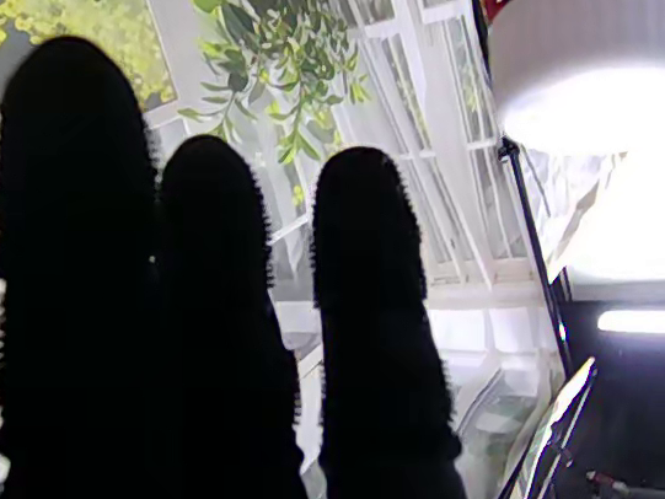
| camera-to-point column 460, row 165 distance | 1241 millimetres |
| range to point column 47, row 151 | 77 millimetres |
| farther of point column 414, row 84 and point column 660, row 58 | Point column 414, row 84 |
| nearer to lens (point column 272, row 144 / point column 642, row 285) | Point column 272, row 144 |
